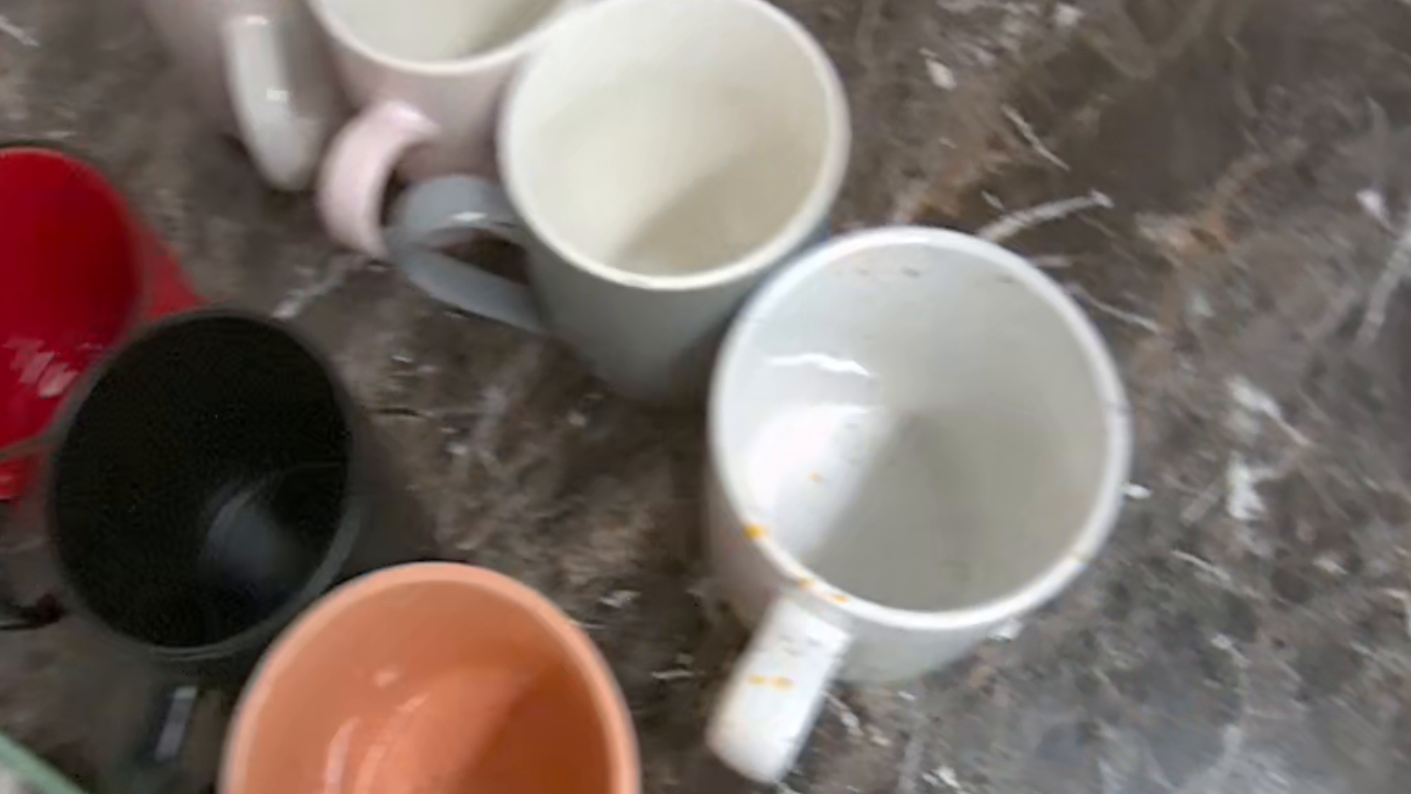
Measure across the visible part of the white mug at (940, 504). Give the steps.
Real span ≈ 8.8 cm
Edge pixels: (707, 504), (1120, 504)
Span in pixels = 1120 − 707 = 413 px
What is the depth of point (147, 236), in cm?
29.1
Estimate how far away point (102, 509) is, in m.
0.28
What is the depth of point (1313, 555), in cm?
32.0
